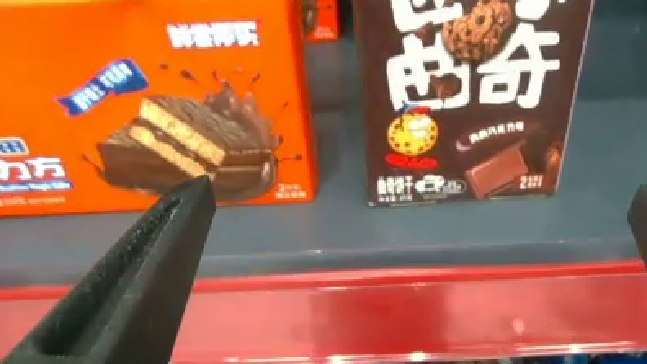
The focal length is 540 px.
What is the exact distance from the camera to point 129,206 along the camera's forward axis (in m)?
0.249

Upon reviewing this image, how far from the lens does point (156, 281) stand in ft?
0.316

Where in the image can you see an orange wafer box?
[102,85]

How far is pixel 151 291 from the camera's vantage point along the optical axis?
9.4 cm

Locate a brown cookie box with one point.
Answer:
(474, 62)

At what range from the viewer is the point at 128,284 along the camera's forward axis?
0.309 feet

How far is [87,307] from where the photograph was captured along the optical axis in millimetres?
88

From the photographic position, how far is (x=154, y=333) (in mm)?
95

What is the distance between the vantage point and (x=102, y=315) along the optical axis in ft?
0.290

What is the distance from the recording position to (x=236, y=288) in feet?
0.701
